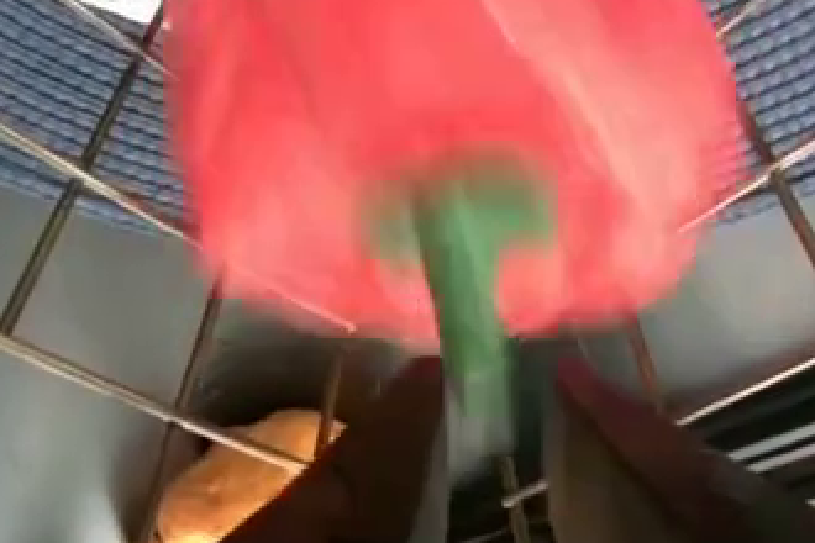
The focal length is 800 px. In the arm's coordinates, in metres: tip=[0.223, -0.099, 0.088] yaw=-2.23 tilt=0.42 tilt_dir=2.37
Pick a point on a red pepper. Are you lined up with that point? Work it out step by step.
Red pepper: at (440, 99)
Spot straight below the gripper: (505, 41)
Error right in the picture ≈ -0.012 m
Error up in the picture ≈ 0.033 m (as if seen from straight overhead; perspective puts the point's pixel below the landing spot)
Picture right, in the arm's axes = (cos(yaw), sin(yaw)) = (cos(-2.23), sin(-2.23)) = (-0.612, -0.790)
Picture up, in the arm's axes = (-sin(yaw), cos(yaw)) = (0.790, -0.612)
Move = error right · picture right + error up · picture up = -0.012 · (-0.612, -0.790) + 0.033 · (0.790, -0.612) = (0.033, -0.011) m
Goal = tip + move = (0.223, -0.099) + (0.033, -0.011) = (0.256, -0.110) m
Length of the move = √(0.033² + (-0.011)²) = 0.035 m
Lined up (within 0.02 m)? 0.035 ≥ 0.02, so no
